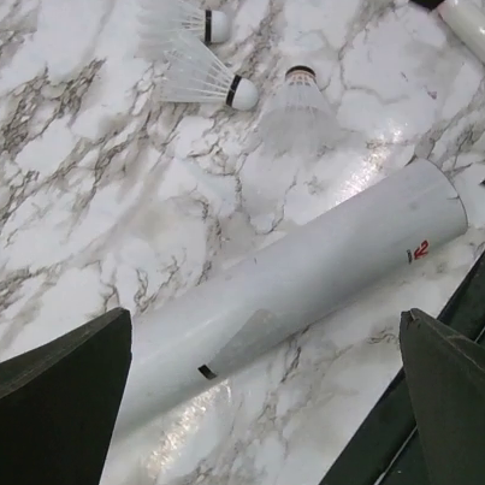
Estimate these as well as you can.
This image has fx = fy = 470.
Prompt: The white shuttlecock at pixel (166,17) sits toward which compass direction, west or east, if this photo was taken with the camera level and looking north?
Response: west

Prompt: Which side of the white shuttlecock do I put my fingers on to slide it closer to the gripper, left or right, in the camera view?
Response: left

